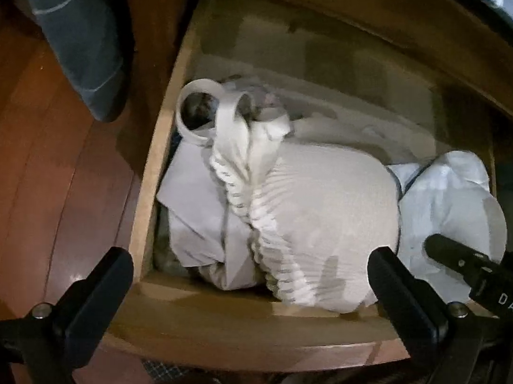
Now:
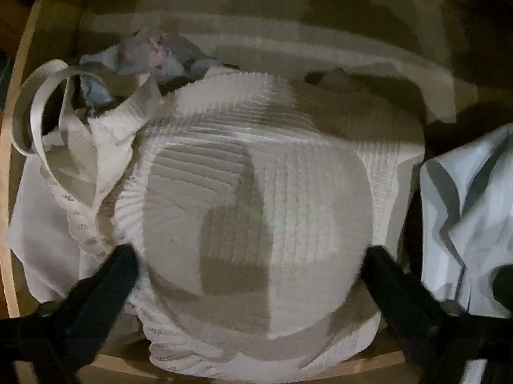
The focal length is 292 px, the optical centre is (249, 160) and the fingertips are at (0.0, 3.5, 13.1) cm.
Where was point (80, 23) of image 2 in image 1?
[197, 56]
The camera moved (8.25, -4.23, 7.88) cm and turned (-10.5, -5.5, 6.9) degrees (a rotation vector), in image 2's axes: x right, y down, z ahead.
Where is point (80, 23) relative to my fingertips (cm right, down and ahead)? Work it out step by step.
In image 1: (197, 56)
Lens distortion: too large to triangulate
Depth ~ 16.6 cm
Right of the camera ~ -12.1 cm
Down from the camera ~ -9.8 cm
Offset = (right, down, depth) - fingertips = (-12.1, -9.8, 16.6) - (0.0, 3.5, 13.1) = (-12.1, -13.3, 3.5) cm
If I closed now, would that point be between the fingertips? no
